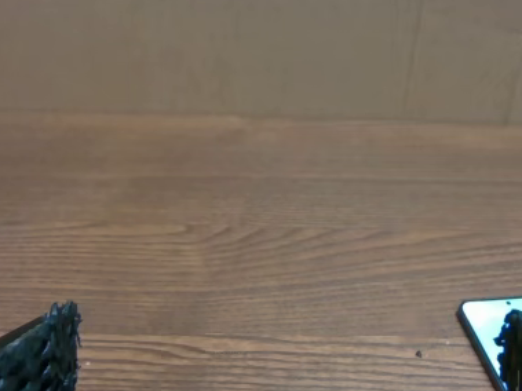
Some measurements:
Operator: State the lateral offset of the phone with respect to the gripper tips. A rough figure will do.
Robot: right by 13 cm
Operator: depth from camera for the phone
A rough figure will do.
Robot: about 31 cm
